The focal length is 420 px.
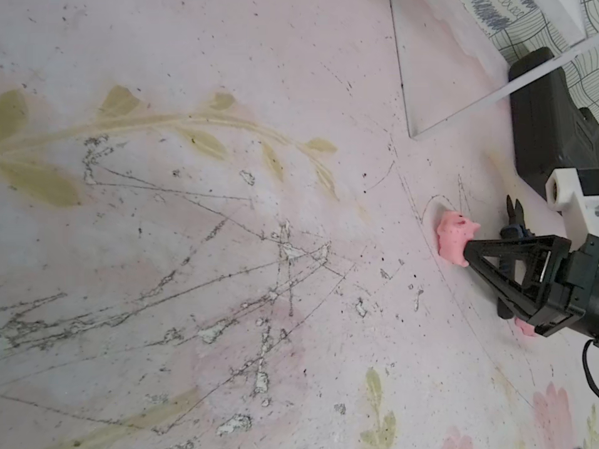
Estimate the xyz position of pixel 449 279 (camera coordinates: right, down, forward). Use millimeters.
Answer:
(139, 48, 368)

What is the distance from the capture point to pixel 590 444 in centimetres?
46.4

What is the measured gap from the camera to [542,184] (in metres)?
0.531

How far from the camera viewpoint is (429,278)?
351 mm

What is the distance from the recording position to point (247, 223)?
0.858ft

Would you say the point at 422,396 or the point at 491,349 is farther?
the point at 491,349

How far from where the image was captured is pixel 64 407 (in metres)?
0.190

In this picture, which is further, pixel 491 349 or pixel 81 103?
pixel 491 349

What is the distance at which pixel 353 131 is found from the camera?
0.342m

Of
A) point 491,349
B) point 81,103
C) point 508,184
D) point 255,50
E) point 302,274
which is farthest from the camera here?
point 508,184

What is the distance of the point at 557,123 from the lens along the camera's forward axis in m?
0.501

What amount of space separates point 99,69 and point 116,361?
13.1cm

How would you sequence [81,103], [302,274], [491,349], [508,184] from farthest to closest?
[508,184]
[491,349]
[302,274]
[81,103]

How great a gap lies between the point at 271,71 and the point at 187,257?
13.9cm

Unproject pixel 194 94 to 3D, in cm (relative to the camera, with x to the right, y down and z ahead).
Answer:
(-5.5, -6.8, 26.5)

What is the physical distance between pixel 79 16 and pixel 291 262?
155 millimetres

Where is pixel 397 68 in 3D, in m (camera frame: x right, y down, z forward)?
(0.097, -0.142, 0.407)

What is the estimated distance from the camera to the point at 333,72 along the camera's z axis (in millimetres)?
344

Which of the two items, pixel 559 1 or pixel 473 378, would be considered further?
pixel 473 378

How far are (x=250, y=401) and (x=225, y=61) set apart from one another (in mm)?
190

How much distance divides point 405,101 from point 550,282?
20.6cm

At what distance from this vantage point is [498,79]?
56.6cm

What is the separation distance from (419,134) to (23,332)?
31.5 centimetres
